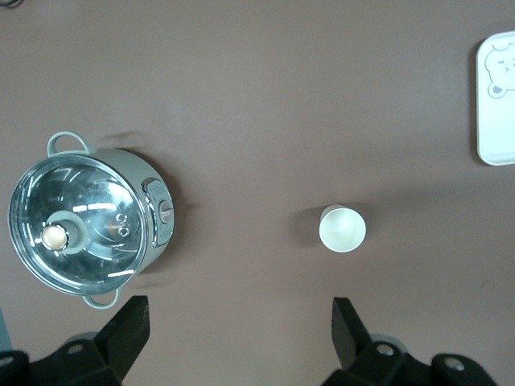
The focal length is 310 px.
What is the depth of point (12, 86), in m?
0.62
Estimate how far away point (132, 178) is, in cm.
50.9
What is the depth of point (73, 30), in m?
0.59
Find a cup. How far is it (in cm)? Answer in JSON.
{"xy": [342, 229], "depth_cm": 52.9}
